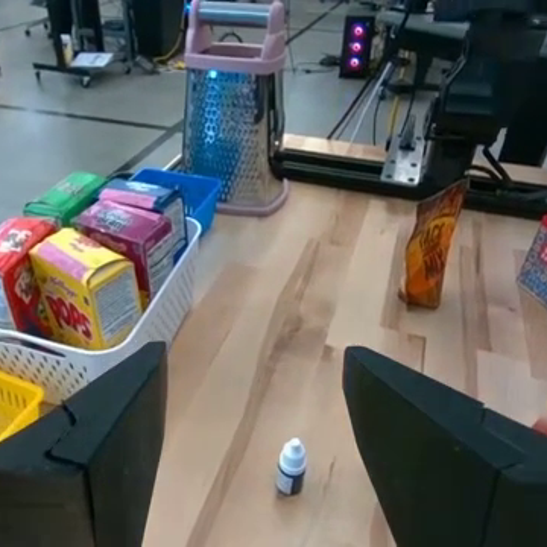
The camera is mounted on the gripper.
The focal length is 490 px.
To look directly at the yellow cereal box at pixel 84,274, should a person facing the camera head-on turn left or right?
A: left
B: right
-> B: right
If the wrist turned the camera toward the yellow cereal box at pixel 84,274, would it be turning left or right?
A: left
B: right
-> A: left
